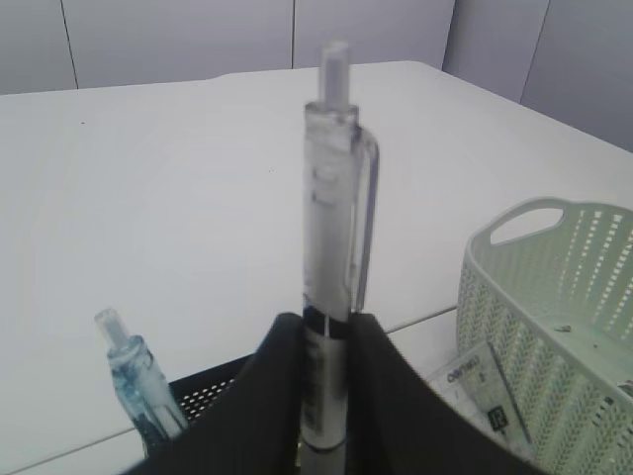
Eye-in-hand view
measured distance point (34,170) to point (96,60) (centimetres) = 39.5
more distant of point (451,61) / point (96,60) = point (451,61)
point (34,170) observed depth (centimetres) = 50.3
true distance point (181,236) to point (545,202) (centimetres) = 28.6
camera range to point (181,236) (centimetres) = 42.2
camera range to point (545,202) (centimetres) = 31.6
